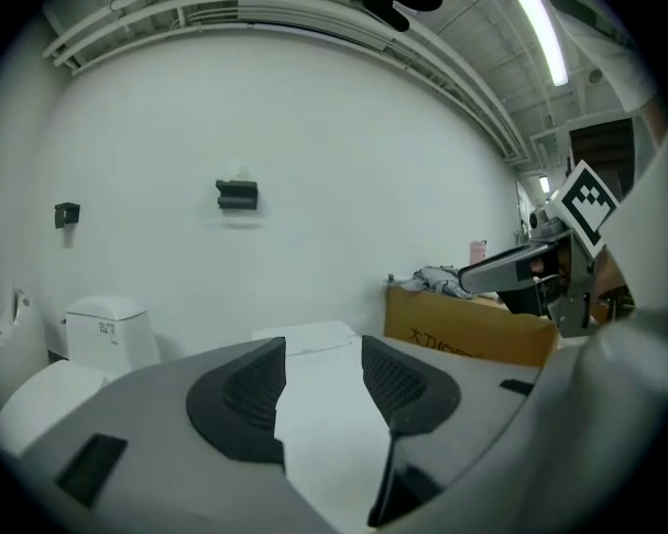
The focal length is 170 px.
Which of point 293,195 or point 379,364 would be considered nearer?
point 379,364

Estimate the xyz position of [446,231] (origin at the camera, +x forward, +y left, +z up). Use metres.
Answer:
(1.190, -0.907, 0.275)

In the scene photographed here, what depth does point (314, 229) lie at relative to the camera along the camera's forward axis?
79.7 centimetres

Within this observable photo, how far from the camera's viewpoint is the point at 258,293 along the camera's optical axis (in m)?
0.726

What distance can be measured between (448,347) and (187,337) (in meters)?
1.184

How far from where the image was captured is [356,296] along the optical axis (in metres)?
0.918

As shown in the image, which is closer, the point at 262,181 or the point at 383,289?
the point at 262,181

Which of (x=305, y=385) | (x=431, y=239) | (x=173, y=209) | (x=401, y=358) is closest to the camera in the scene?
(x=401, y=358)

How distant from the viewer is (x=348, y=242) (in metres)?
0.871

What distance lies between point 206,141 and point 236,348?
988mm

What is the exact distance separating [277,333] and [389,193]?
971 millimetres

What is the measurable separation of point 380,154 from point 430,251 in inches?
29.81

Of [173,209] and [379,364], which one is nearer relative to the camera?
[379,364]

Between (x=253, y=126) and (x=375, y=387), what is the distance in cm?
104.7

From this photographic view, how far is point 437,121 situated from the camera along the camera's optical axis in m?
1.136

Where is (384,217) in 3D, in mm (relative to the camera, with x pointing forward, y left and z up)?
(945, -303, 293)

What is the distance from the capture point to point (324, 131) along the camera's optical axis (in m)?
0.763

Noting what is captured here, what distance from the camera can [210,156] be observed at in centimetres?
57.4

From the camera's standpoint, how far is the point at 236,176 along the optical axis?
564 mm

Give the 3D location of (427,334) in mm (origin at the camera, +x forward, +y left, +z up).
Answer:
(696, -434, -314)

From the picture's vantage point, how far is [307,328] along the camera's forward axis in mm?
687

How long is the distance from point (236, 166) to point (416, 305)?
103.8 cm

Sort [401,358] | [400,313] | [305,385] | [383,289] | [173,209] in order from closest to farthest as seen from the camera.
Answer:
[401,358] < [305,385] < [173,209] < [400,313] < [383,289]
